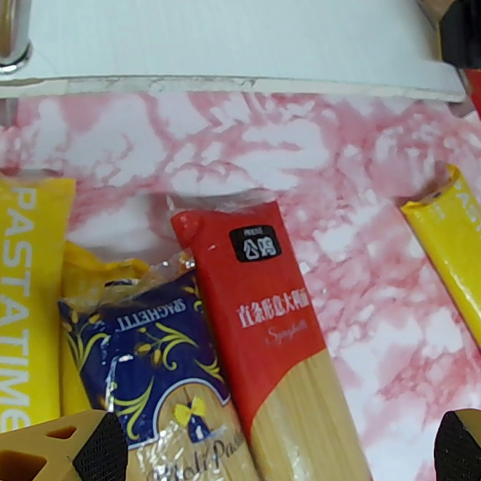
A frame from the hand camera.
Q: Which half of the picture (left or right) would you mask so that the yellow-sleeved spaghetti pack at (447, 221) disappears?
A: right
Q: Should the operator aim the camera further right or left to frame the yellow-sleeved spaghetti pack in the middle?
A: right
